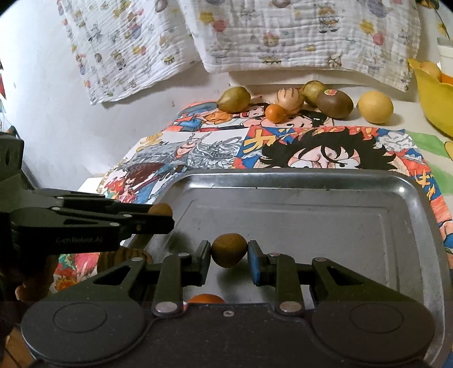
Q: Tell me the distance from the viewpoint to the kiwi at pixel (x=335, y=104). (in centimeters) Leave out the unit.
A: 28.7
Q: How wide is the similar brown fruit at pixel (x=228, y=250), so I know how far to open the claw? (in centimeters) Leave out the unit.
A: 2.6
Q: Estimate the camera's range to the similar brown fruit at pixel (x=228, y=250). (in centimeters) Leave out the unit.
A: 13.9
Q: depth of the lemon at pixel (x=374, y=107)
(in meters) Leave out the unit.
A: 0.249
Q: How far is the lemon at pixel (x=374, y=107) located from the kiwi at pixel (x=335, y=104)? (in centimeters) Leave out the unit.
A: 6.7
